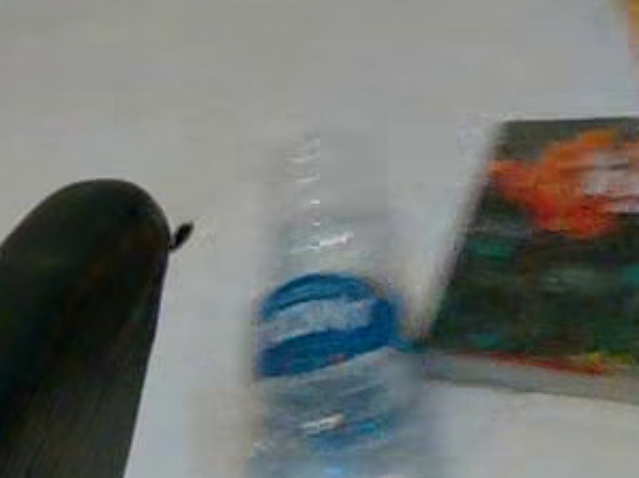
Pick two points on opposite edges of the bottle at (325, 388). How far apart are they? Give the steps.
Real span ~ 5.6 cm
Edge pixels: (255, 396), (419, 379)
Apparent span = sqrt((419 - 255)**2 + (396 - 379)**2) = 165 px
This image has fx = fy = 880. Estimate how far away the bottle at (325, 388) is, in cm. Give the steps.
Depth = focal length * real span / apparent span = 880 * 5.6 / 165 = 29.9 cm
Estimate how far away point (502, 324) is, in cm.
34.2
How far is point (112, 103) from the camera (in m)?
0.591
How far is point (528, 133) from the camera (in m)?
0.480
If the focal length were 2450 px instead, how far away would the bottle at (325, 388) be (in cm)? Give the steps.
Depth = focal length * real span / apparent span = 2450 * 5.6 / 165 = 83.2 cm
